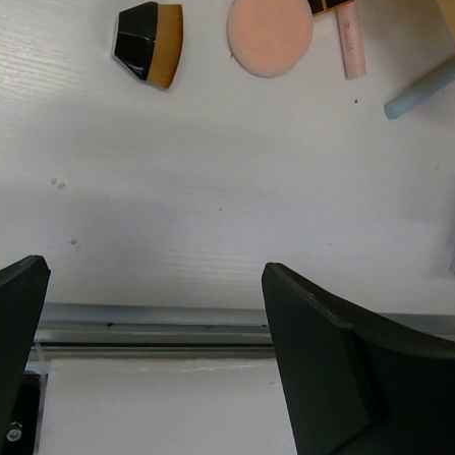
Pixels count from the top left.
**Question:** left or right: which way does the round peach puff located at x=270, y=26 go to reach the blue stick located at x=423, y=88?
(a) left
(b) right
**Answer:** b

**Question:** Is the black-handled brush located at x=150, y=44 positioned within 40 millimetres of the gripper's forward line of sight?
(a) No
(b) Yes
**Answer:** b

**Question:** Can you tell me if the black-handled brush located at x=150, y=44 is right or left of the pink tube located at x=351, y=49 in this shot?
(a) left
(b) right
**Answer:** a

